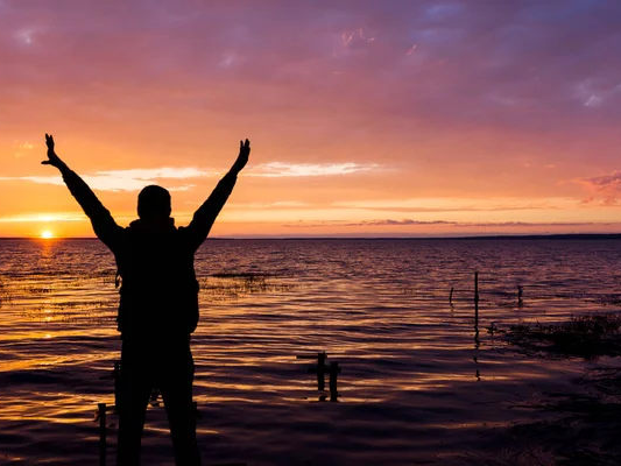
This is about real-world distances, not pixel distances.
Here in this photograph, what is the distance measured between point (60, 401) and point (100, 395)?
1.16 m

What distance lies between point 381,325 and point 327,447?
20420mm

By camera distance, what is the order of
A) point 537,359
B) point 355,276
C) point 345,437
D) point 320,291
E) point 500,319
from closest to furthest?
point 345,437 → point 537,359 → point 500,319 → point 320,291 → point 355,276

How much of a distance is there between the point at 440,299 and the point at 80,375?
109 feet

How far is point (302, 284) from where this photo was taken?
62.8 meters

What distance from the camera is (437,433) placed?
13.7 m

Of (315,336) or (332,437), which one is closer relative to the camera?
(332,437)

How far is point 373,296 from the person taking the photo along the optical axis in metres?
50.7

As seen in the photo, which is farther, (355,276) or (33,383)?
(355,276)

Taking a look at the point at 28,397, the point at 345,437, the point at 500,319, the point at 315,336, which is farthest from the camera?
the point at 500,319

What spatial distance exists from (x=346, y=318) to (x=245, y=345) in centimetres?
1116

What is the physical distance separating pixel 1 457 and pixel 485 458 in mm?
10242

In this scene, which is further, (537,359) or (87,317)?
(87,317)

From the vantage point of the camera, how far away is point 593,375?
20.0 meters

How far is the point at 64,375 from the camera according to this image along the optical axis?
2014 centimetres

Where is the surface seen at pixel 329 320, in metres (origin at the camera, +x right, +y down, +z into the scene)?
(1.14, 5.40, 35.06)

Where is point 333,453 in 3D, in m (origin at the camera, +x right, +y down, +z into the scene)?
(0.51, 4.83, 12.50)

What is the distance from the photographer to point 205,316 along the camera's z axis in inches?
1448

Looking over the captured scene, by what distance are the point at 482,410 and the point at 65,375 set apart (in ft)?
46.1

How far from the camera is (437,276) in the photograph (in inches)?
3018

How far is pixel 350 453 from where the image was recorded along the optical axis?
12.5 meters

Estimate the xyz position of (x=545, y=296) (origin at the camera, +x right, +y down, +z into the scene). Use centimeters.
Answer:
(2118, 573, 5136)

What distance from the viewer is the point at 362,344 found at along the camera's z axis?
26830 mm
